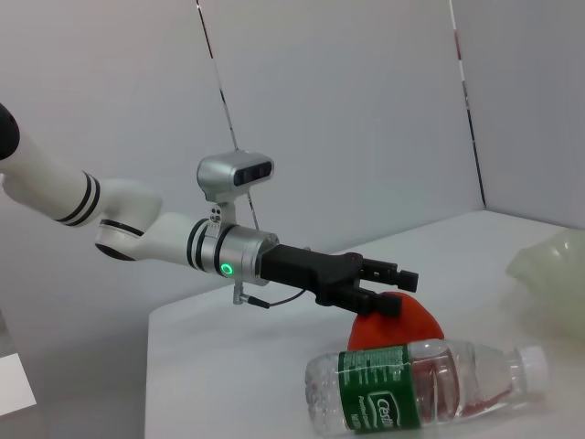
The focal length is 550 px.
| z offset the orange at column 403, row 324 from the bottle at column 420, row 389 | 8.7 centimetres |
| z offset point column 397, row 327 from point column 538, row 412 | 8.4 centimetres |
| z offset point column 220, row 190 from point column 426, row 401 | 12.9 centimetres |
| z offset point column 342, row 138 from point column 283, row 386 | 37.2 centimetres |
